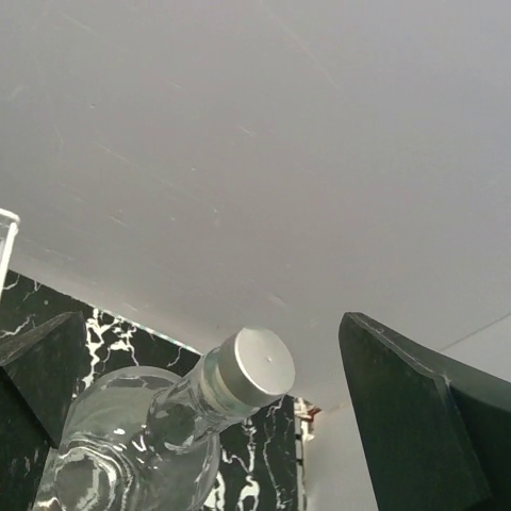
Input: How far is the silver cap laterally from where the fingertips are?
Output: Right: 0.7 inches
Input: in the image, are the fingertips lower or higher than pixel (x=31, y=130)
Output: Lower
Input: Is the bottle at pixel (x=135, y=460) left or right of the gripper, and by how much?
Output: Left: 1.6 inches
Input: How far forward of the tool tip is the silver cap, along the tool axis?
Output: 0.4 inches
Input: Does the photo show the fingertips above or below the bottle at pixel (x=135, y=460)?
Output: Above
